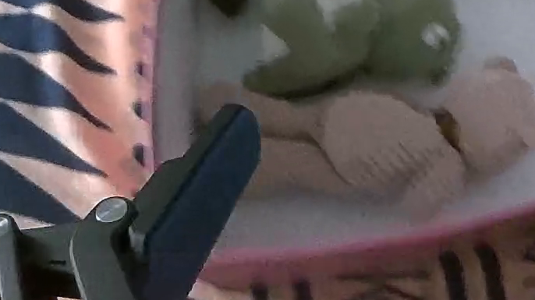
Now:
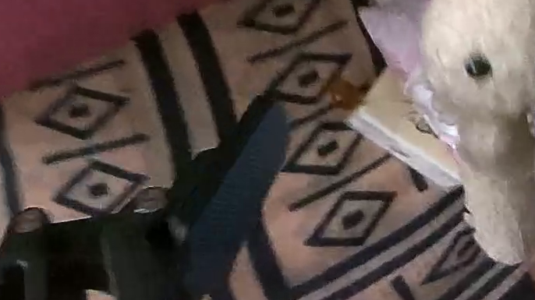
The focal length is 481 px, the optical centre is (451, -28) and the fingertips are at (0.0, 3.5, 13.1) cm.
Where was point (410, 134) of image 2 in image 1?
out of view
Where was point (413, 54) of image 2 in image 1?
out of view
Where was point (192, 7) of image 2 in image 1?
[489, 242]
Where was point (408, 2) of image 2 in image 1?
out of view
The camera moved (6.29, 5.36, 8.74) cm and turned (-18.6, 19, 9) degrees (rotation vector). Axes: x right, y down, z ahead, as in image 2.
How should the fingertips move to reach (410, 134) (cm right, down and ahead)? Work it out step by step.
Match in image 1: out of view, so can't triangulate
Estimated depth ≈ 17.9 cm
Right of the camera ≈ -1.6 cm
Down from the camera ≈ 6.3 cm
Offset = (right, down, depth) - fingertips = (-1.6, 6.3, 17.9) - (0.0, 3.5, 13.1) = (-1.6, 2.8, 4.8) cm
Between the fingers? no
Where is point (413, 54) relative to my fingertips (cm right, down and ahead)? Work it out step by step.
Match in image 1: out of view, so can't triangulate
Estimated depth ≈ 16.6 cm
Right of the camera = (x - centre x) × depth / focal length = (413 - 451) × 16.6 / 481 = -1.3 cm
Down from the camera = (y - centre y) × depth / focal length = (54 - (-28)) × 16.6 / 481 = 2.8 cm
Offset = (right, down, depth) - fingertips = (-1.3, 2.8, 16.6) - (0.0, 3.5, 13.1) = (-1.3, -0.7, 3.5) cm
Between the fingers? no
